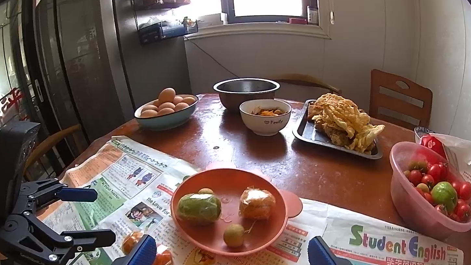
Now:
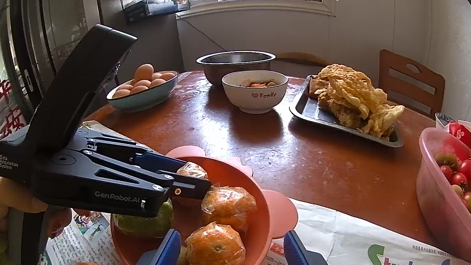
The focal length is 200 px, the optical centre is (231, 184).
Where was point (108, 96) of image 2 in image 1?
[135, 115]
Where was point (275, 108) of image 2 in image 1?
[281, 131]
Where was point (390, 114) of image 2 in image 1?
[371, 133]
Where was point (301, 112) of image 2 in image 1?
[301, 134]
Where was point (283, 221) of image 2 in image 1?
[293, 210]
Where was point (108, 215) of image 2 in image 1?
[161, 211]
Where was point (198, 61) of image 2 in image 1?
[214, 88]
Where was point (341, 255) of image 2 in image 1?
[332, 231]
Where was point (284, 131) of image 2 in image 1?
[289, 150]
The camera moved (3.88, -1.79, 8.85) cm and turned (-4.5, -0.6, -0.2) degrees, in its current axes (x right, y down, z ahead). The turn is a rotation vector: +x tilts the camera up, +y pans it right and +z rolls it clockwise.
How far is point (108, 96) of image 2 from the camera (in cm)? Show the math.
Match in image 1: (135, 115)
Lens distortion: too large to triangulate
Depth: about 38.1 cm
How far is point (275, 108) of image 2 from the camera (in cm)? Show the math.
Match in image 1: (281, 131)
Lens distortion: too large to triangulate
Depth: about 34.4 cm
